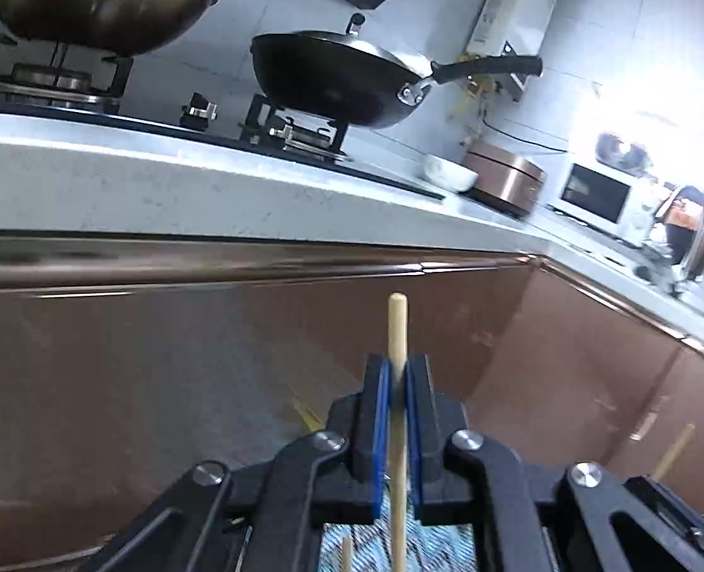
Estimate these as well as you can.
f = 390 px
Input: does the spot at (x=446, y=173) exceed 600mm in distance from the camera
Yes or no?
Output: yes
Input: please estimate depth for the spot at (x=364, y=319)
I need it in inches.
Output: about 16in
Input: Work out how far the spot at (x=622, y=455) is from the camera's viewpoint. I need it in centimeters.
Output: about 77cm
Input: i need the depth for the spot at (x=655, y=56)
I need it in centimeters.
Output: about 100cm
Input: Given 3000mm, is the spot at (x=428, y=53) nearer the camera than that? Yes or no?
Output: yes
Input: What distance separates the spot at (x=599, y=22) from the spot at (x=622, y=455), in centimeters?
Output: about 168cm
